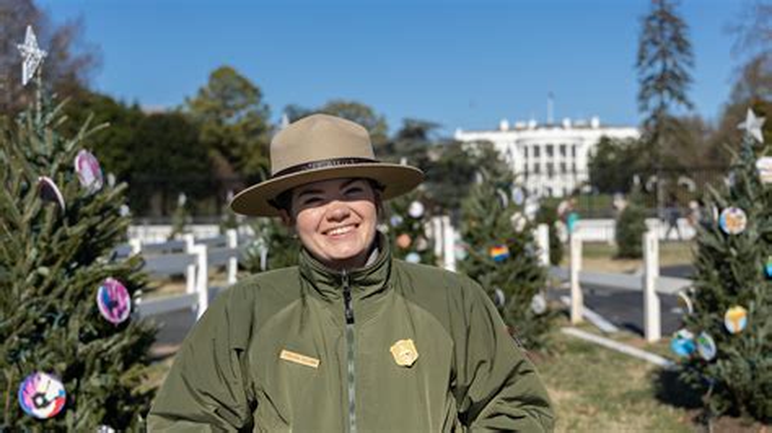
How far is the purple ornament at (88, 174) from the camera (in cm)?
456.2
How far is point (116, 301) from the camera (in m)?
4.47
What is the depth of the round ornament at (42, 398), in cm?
400.4
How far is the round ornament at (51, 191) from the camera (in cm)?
433.6
